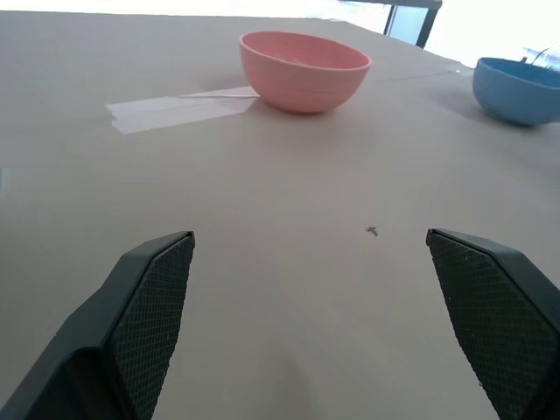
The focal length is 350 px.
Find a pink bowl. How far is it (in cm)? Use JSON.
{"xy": [302, 73], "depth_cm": 30.2}
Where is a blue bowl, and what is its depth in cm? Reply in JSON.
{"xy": [518, 92], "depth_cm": 38.3}
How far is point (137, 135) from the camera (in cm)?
28.2
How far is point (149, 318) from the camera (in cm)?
7.0
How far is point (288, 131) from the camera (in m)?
0.324
